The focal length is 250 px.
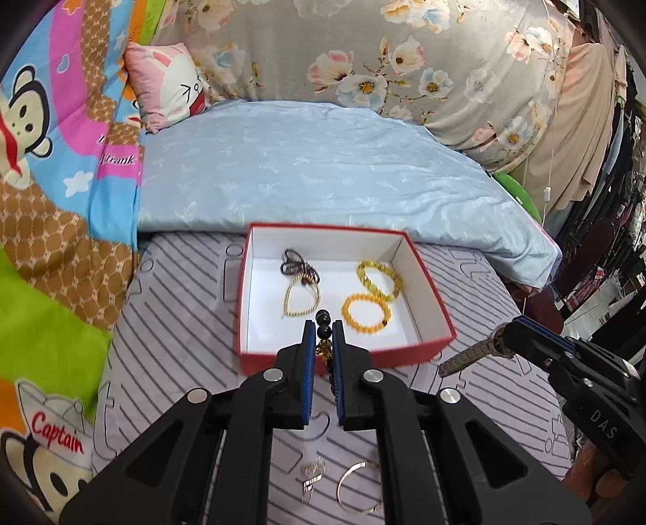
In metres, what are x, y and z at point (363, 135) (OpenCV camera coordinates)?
(0.142, -0.450, 0.793)

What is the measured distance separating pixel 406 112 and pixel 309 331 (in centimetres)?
120.6

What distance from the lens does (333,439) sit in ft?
0.671

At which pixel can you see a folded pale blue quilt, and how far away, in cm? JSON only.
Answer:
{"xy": [323, 169], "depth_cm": 52.2}

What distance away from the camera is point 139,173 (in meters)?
0.376

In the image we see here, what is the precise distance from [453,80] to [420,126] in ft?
0.992

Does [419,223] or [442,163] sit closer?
[419,223]

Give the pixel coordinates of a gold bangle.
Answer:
(357, 486)

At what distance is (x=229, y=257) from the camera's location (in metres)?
0.348

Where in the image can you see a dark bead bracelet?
[324,318]

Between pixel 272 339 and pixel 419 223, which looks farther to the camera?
pixel 419 223

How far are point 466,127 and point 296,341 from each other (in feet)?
4.048

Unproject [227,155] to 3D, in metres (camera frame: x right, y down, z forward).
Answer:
(-0.218, -0.244, 0.498)

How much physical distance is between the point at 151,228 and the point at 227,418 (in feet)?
1.238

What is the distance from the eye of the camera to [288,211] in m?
0.392

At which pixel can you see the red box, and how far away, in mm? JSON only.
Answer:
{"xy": [428, 301], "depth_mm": 300}

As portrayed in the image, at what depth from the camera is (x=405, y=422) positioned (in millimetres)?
55

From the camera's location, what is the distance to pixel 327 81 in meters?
0.844

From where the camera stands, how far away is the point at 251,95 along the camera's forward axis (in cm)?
85.2

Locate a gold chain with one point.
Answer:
(300, 301)

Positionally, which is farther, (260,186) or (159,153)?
(159,153)

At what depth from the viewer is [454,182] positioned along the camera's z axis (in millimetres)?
679
